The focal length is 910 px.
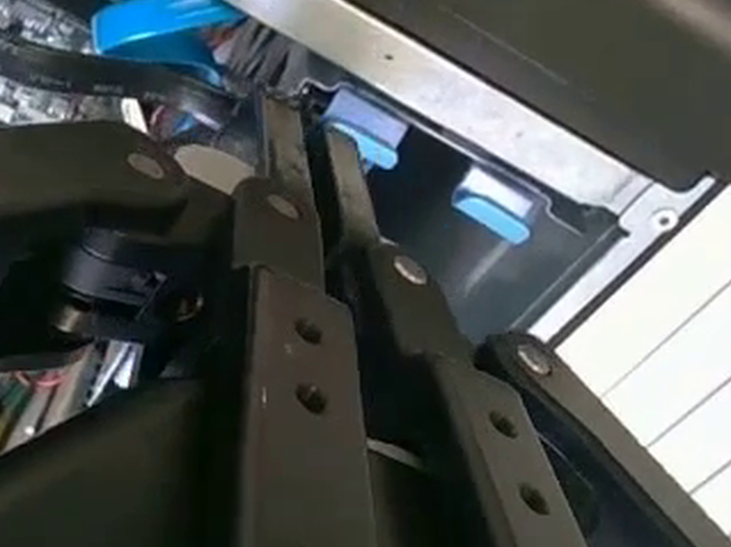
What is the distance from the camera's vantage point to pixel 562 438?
11.7cm

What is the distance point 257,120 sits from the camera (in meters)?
0.15

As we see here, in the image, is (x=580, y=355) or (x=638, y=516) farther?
(x=580, y=355)

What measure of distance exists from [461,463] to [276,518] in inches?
1.02

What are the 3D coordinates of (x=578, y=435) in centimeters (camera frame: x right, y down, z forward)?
(2.5, 1.9, 11.5)

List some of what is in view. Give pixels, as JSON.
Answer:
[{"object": "light blue wire", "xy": [147, 24]}]

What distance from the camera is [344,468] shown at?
0.268 ft

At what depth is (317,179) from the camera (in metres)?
0.16

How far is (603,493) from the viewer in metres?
0.11

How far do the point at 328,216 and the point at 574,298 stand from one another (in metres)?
0.07

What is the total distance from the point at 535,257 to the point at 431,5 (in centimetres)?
8.1

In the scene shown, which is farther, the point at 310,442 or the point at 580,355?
the point at 580,355

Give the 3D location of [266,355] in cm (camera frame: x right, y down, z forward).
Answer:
(-1.0, 0.8, 8.9)

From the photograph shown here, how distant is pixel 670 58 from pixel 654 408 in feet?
1.00

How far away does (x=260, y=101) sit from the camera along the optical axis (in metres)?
0.16

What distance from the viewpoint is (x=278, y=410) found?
0.08 meters

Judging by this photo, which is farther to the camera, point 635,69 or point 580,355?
point 580,355

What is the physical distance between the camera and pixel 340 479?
3.16 inches
